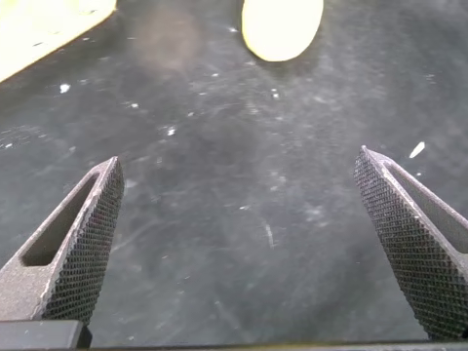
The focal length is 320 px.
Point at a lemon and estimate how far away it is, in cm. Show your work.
Location: (282, 27)
Endpoints: (241, 30), (317, 30)
Span in pixels = 317 - 241 = 76 px
Actual span ≈ 6.7 cm
Depth = focal length * actual span / span in pixels = 320 * 6.7 / 76 = 28.2 cm
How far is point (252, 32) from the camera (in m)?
0.274
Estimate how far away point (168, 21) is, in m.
0.285
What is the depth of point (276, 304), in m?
0.239
